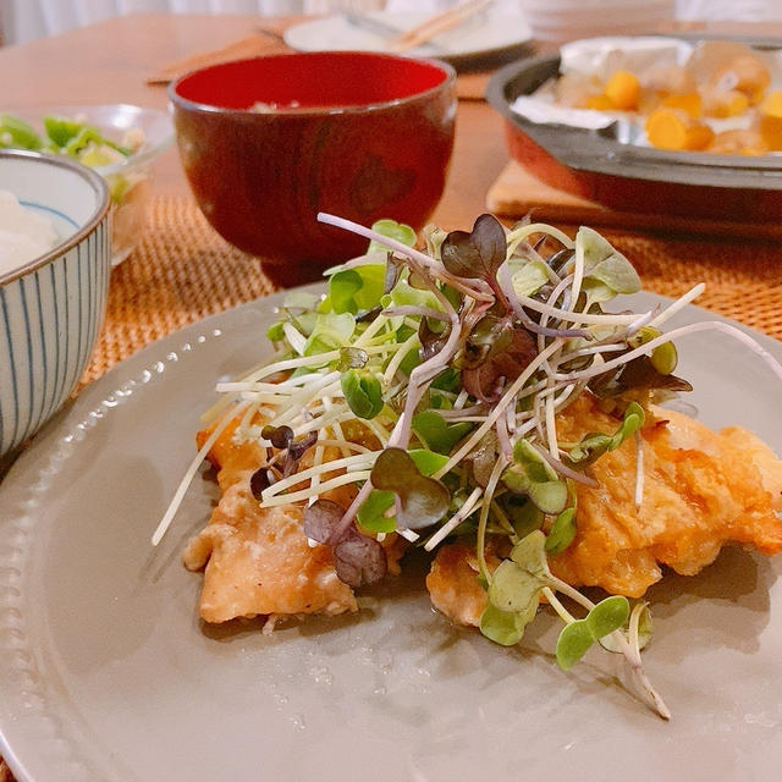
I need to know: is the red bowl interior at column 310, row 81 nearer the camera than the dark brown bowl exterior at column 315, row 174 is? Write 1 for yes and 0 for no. 0
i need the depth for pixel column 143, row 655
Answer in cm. approx. 37.7 cm
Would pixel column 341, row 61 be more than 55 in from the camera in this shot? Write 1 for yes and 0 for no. 0
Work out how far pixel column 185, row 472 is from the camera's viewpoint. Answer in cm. approx. 43.4 cm
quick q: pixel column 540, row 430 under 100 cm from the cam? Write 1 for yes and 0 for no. 1
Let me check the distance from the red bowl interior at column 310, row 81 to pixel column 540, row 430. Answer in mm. approx. 261 mm
